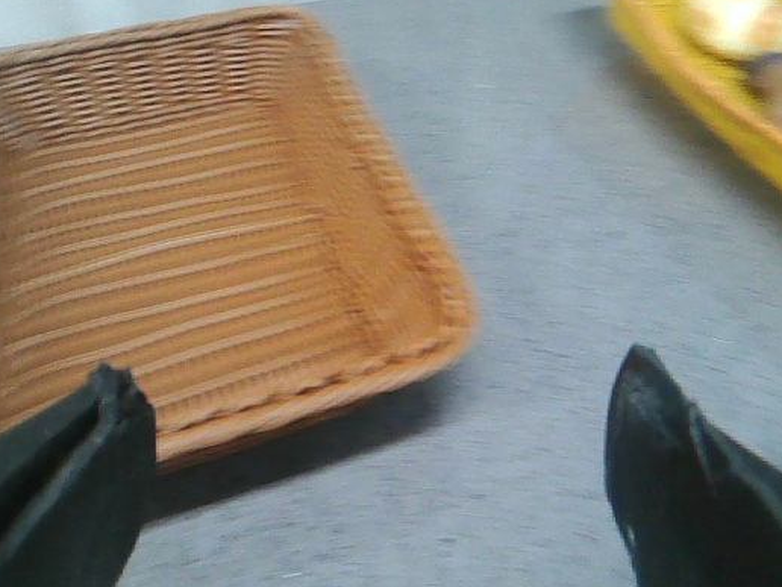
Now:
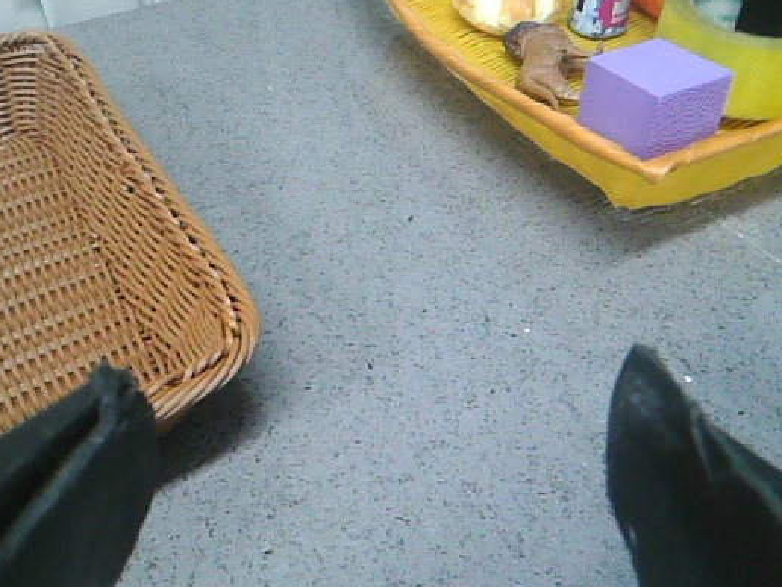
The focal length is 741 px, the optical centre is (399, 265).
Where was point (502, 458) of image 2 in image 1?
hidden
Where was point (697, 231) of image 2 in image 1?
out of view
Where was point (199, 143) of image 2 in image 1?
[412, 131]
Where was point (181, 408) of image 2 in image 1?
[394, 385]
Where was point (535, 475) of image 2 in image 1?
hidden
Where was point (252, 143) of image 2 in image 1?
[462, 137]
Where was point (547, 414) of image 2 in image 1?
hidden
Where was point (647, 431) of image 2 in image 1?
on the gripper
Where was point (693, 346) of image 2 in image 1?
out of view
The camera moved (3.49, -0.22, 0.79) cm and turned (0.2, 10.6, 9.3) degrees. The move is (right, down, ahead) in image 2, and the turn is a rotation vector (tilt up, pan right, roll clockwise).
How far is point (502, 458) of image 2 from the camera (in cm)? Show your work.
Match in image 1: hidden, so can't triangulate
Estimated depth ≈ 33.3 cm
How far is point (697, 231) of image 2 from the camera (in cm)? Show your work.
Match in image 1: out of view, so can't triangulate
Estimated depth ≈ 44.2 cm
